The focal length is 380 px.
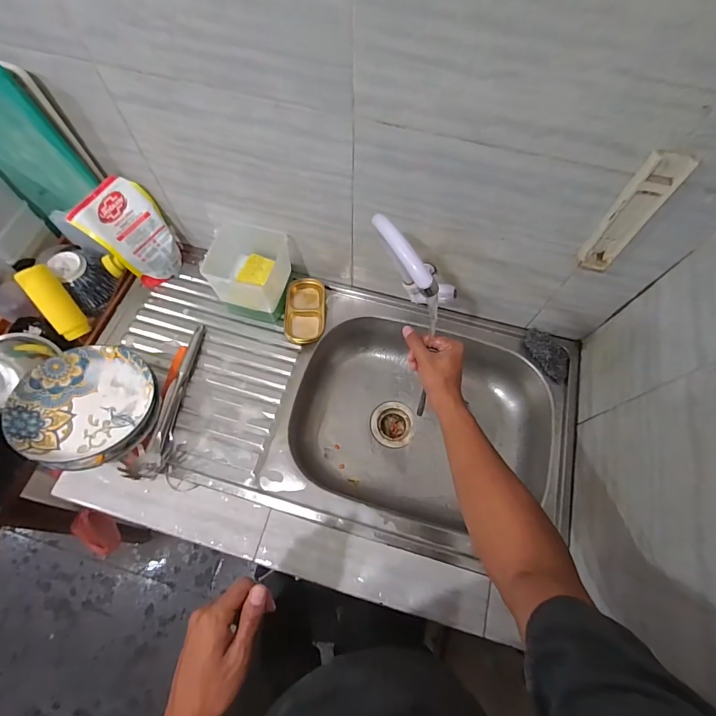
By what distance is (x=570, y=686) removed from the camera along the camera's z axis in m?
0.269

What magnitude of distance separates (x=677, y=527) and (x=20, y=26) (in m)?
1.069

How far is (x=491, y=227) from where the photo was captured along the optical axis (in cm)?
61.5

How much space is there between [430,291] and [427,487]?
52.0cm

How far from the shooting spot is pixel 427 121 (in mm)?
491

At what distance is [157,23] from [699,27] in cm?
59.8

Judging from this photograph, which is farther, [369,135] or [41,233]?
[41,233]

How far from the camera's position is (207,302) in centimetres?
87.0

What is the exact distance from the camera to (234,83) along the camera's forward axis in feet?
1.771

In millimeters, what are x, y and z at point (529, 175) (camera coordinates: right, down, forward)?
(234, -250, 523)

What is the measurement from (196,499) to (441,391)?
1.552ft

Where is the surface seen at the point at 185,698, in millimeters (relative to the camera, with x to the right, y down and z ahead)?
(-165, 327, 368)

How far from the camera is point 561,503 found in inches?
27.47

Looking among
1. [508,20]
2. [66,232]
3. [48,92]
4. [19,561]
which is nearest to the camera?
[508,20]

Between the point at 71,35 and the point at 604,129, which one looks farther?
the point at 71,35

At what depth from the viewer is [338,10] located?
0.422 metres

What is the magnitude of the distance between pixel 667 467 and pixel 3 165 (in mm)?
1270

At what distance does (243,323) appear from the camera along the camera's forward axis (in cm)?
85.4

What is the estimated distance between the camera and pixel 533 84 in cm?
42.3

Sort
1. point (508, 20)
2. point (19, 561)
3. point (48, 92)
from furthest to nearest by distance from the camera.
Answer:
point (19, 561) → point (48, 92) → point (508, 20)

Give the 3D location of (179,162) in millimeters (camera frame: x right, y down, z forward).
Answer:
(-332, -363, 714)

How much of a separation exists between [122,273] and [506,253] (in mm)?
844

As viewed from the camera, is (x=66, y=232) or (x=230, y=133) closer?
(x=230, y=133)
